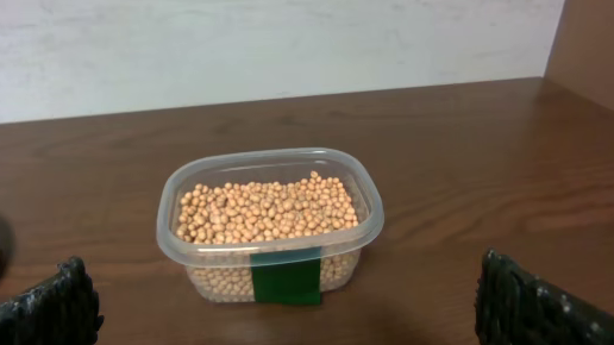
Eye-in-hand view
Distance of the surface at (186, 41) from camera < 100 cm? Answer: Yes
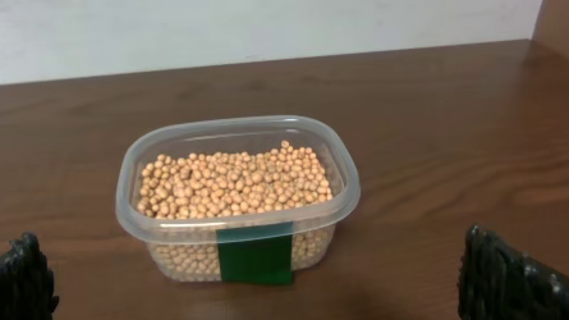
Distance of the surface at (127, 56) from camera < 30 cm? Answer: No
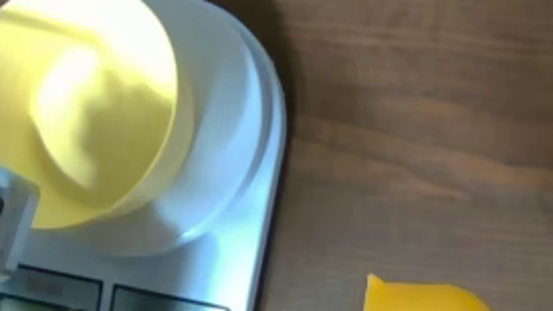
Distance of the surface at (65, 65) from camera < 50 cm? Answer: Yes
